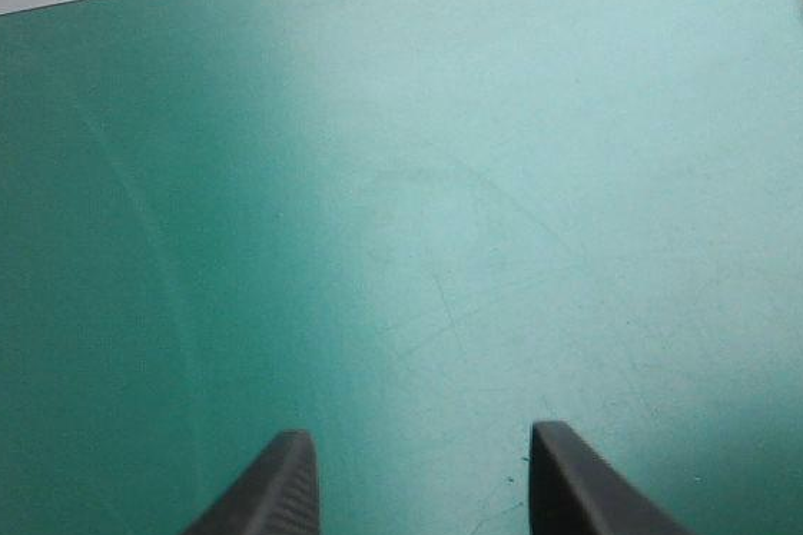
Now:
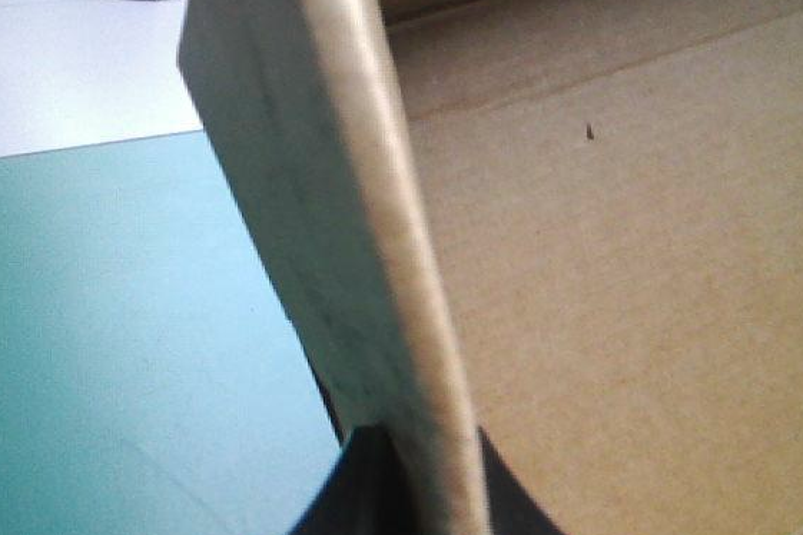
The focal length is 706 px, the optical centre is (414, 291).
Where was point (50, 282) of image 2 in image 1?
[443, 58]
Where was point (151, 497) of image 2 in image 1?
[539, 226]
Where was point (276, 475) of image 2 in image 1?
[638, 221]
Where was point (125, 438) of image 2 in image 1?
[514, 182]
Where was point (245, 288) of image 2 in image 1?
[602, 67]
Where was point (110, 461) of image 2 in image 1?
[506, 197]
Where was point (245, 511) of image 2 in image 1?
[614, 245]
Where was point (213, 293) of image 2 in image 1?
[575, 71]
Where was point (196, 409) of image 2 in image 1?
[568, 165]
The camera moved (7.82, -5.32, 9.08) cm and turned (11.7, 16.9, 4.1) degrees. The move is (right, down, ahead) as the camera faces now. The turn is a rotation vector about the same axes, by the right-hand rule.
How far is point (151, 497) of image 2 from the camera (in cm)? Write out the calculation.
Match in image 1: (539, 226)
Lens distortion: small
With the camera's turn undone = (539, 226) rotated by (-11.7, -16.9, -4.1) degrees = (329, 370)
Parallax in x = 329 - 151 = 178 px
Pixels from centre = 329 - 414 = -85 px
Depth = (focal length · move right - pixels from centre · move ahead) / parallax = (706 · 7.82 - (-85) · 9.08) / 178 = (5520.92 - (-771.8)) / 178 = 6292.72 / 178 = 35.4 cm
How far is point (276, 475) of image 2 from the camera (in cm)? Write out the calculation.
Match in image 1: (638, 221)
Lens distortion: small
With the camera's turn undone = (638, 221) rotated by (-11.7, -16.9, -4.1) degrees = (422, 359)
Parallax in x = 422 - 276 = 146 px
Pixels from centre = 422 - 414 = 8 px
Depth = (focal length · move right - pixels from centre · move ahead) / parallax = (706 · 7.82 - 8 · 9.08) / 146 = (5520.92 - 72.64) / 146 = 5448.28 / 146 = 37.3 cm
